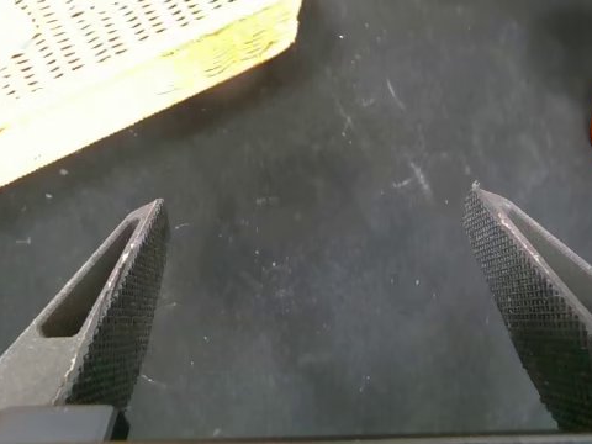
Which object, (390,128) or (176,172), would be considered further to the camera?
(390,128)

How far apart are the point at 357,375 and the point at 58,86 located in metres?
0.24

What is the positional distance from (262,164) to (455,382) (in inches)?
7.68

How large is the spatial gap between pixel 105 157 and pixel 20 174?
0.167 feet

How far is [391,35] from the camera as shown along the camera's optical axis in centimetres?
31.0

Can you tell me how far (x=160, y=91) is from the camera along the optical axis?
0.24 meters

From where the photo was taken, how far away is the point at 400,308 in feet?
0.89

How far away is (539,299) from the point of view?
0.09m

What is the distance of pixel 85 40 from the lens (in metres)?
0.26

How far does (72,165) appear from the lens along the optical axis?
0.823 ft

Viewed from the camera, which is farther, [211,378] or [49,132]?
[211,378]

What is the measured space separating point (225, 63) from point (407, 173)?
14.7cm

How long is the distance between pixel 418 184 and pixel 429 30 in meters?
0.13

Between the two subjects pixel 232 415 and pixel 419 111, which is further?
pixel 419 111

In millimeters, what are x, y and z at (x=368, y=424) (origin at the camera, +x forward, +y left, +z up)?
(250, -45, -127)

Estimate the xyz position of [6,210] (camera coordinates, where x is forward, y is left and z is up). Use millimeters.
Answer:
(240, 179, 7)

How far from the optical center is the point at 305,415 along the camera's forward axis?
0.810 ft

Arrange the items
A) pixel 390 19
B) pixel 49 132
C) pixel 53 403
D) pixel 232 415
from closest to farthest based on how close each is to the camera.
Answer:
pixel 53 403 < pixel 49 132 < pixel 232 415 < pixel 390 19

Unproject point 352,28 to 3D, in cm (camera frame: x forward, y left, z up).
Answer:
(30.4, -4.3, 14.8)

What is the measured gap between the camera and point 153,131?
26.3 cm

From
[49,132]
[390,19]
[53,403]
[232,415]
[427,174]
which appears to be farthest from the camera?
[390,19]

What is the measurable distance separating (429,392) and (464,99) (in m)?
0.22

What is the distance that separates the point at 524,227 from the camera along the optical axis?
10.1 cm
